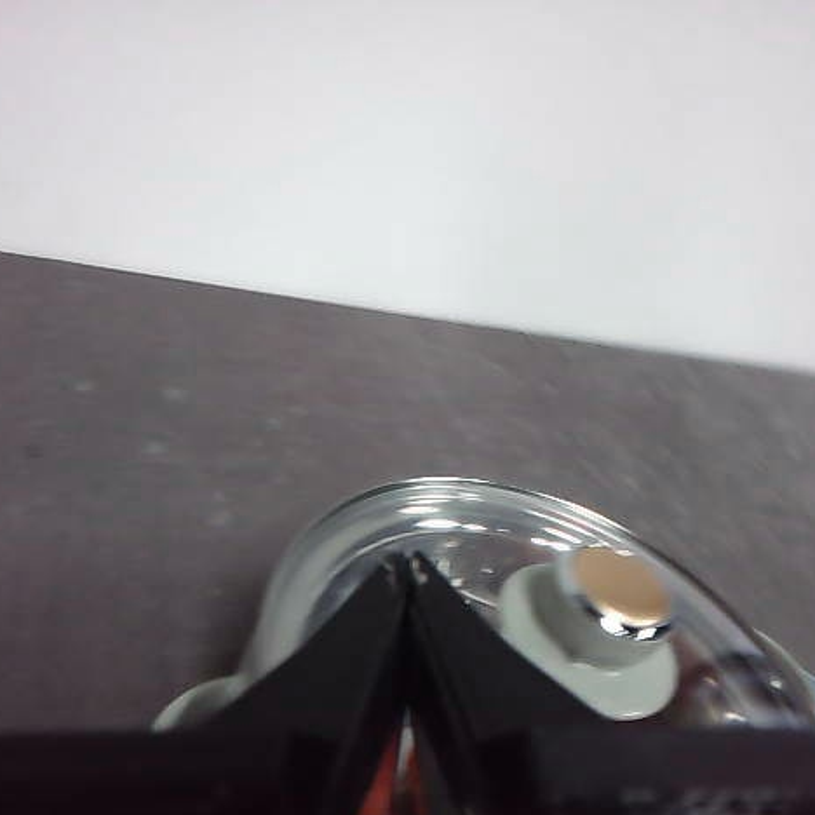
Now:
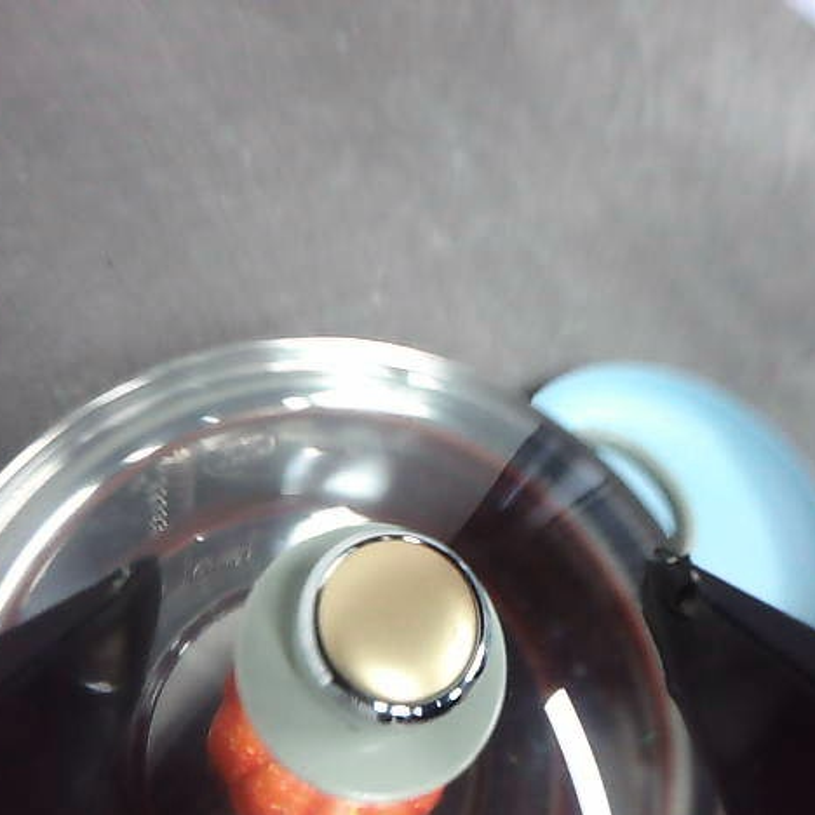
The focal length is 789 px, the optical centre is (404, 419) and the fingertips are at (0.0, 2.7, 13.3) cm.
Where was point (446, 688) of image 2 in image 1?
[649, 626]
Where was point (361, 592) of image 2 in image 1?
[597, 571]
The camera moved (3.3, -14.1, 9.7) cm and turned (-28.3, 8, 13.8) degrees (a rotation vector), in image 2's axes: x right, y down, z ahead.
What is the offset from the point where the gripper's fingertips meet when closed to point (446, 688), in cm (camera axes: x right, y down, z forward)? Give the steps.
Same point in image 1: (649, 626)
Lens distortion: small
With the camera's turn undone = (649, 626) rotated by (28.3, -8, -13.8) degrees = (527, 180)
Parallax in y = 180 - 688 = -508 px
Pixels from centre = 180 - 419 = -239 px
Depth = (focal length · move down - pixels from centre · move ahead) / parallax = (789 · (-14.1) - (-239) · 9.7) / (-508) = (-11124.9 - (-2318.3)) / (-508) = -8806.6 / (-508) = 17.3 cm
Right of the camera = (x - centre x) · depth / focal length = (446 - 404) · 17.3 / 789 = 0.9 cm
Down from the camera = (y - centre y) · depth / focal length = (688 - 419) · 17.3 / 789 = 5.9 cm
Offset = (right, down, depth) - fingertips = (0.9, 5.9, 17.3) - (0.0, 2.7, 13.3) = (0.9, 3.2, 4.0) cm
Between the fingers? no
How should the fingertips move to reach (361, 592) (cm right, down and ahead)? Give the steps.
Same point in image 1: (597, 571)
Lens distortion: small
With the camera's turn undone = (597, 571) rotated by (28.3, -8, -13.8) degrees = (470, 137)
Parallax in y = 137 - 592 = -455 px
Pixels from centre = 137 - 419 = -282 px
Depth = (focal length · move down - pixels from centre · move ahead) / parallax = (789 · (-14.1) - (-282) · 9.7) / (-455) = (-11124.9 - (-2735.4)) / (-455) = -8389.5 / (-455) = 18.4 cm
Right of the camera = (x - centre x) · depth / focal length = (361 - 404) · 18.4 / 789 = -1.0 cm
Down from the camera = (y - centre y) · depth / focal length = (592 - 419) · 18.4 / 789 = 4.0 cm
Offset = (right, down, depth) - fingertips = (-1.0, 4.0, 18.4) - (0.0, 2.7, 13.3) = (-1.0, 1.3, 5.1) cm
Between the fingers? no
